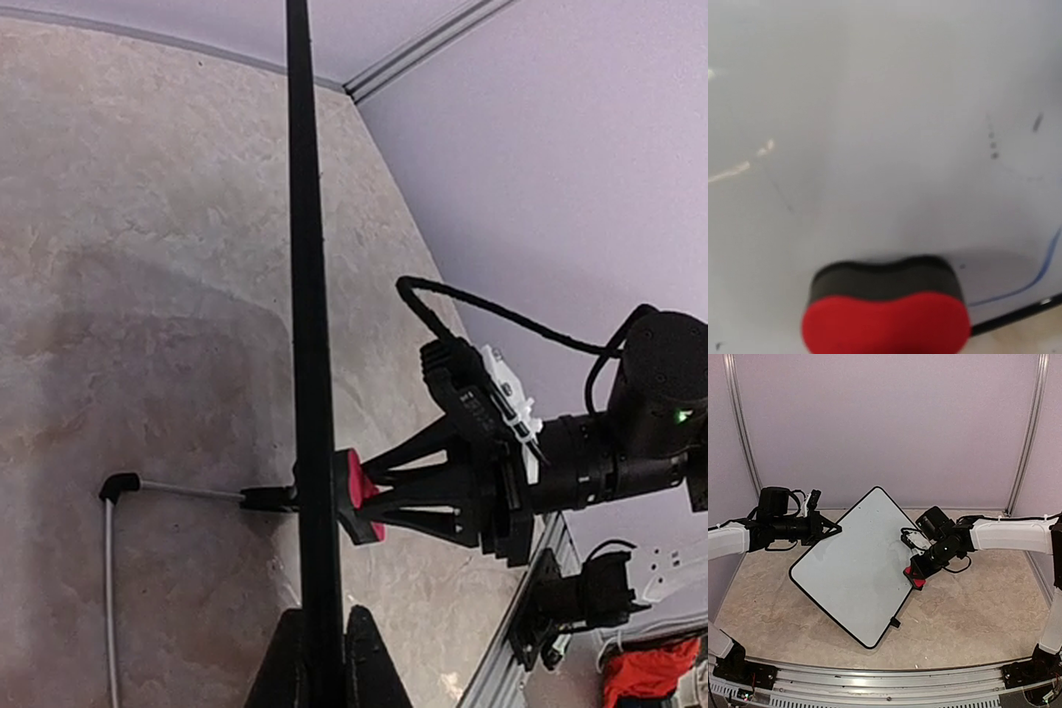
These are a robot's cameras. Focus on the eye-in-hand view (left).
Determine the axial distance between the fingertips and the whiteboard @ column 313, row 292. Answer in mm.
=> 33 millimetres
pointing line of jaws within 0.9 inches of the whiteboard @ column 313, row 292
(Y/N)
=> N
